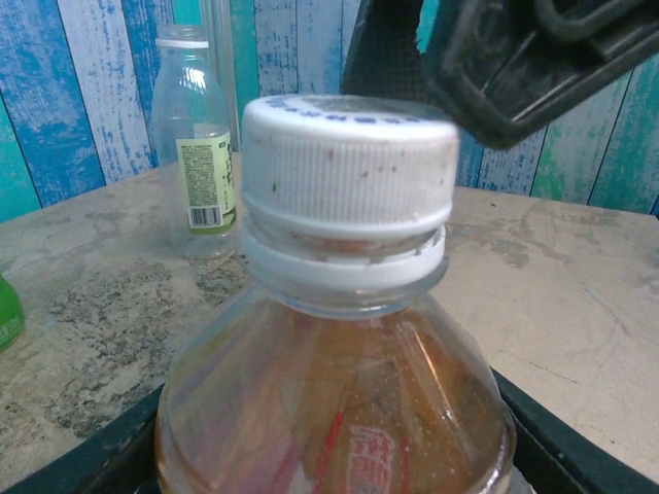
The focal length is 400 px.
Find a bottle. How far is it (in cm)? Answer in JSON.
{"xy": [191, 112], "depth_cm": 32.2}
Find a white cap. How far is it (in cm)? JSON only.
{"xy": [357, 169], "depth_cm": 4.5}
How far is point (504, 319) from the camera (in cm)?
31.7
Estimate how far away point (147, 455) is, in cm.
6.4
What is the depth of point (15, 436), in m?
0.215
